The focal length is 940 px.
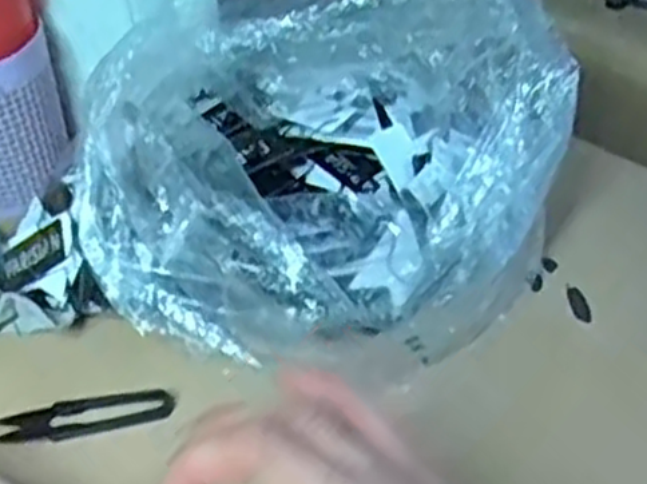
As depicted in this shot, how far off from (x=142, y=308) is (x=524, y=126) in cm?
22.7

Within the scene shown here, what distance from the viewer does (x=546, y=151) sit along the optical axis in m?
0.506

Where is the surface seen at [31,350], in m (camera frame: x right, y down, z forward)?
(-0.173, 0.065, 0.555)

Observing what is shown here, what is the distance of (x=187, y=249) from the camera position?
0.511 m

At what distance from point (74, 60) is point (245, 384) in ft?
0.894

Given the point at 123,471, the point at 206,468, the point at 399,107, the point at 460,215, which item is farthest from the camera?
the point at 399,107

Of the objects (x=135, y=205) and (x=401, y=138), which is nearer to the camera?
(x=135, y=205)

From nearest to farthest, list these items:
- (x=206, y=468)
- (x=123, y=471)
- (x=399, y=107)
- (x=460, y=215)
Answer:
1. (x=206, y=468)
2. (x=123, y=471)
3. (x=460, y=215)
4. (x=399, y=107)

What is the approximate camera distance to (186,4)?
21.75 inches

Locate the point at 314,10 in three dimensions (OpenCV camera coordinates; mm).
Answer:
(-5, -126, 519)

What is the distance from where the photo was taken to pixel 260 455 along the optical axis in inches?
11.55

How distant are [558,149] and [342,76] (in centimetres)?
15.3

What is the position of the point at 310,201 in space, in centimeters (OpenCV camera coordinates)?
(-0.8, -2.5, 57.3)

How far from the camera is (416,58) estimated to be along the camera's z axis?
22.36 inches

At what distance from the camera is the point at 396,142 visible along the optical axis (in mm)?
570

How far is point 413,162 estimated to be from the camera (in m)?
0.566

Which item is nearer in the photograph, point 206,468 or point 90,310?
point 206,468

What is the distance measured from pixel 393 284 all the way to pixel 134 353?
0.155m

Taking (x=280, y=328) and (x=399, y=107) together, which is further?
(x=399, y=107)

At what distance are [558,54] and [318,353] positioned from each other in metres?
0.210

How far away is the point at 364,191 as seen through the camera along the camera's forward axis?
0.571 metres

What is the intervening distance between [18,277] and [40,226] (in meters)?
0.035

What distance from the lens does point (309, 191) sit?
57.8cm
